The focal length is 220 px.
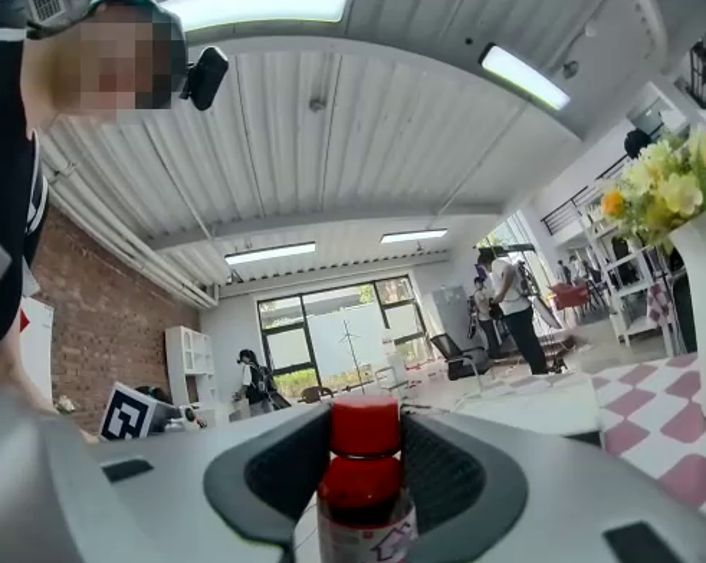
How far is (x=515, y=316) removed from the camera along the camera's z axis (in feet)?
6.64

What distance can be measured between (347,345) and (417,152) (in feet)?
11.88

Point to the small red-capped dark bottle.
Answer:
(365,522)

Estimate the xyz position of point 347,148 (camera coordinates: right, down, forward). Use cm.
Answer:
(-6.9, -138.1, 208.1)

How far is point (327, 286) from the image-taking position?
4614 millimetres

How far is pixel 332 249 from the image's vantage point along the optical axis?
13.104ft

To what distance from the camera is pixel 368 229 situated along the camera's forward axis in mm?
3659

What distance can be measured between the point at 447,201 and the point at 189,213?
11.501ft

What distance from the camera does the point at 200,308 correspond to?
12.810ft

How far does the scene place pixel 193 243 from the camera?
8.004ft

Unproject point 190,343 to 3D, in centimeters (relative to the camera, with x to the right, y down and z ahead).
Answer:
(-251.1, 92.3, 284.0)

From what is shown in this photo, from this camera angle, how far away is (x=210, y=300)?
3.66m

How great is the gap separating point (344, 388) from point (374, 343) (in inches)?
43.83

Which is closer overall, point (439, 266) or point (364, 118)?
point (364, 118)

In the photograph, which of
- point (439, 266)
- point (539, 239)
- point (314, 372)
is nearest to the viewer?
point (314, 372)

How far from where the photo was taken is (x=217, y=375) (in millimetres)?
3614

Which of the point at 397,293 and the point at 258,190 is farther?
the point at 397,293

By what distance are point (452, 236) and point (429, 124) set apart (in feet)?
10.18
